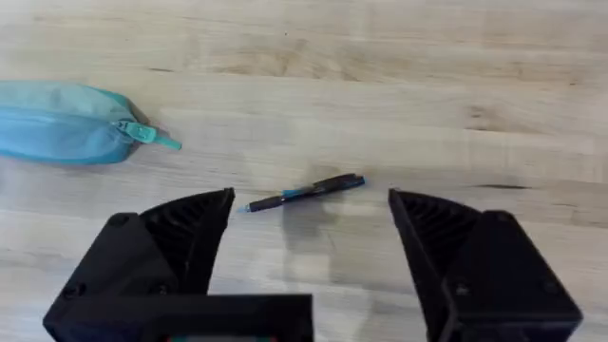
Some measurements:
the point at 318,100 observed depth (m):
0.392
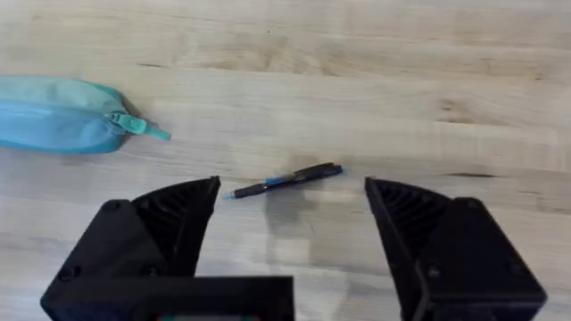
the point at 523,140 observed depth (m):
0.363
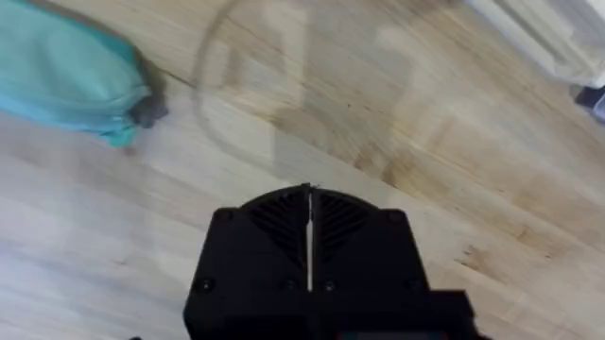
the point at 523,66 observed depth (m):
0.322
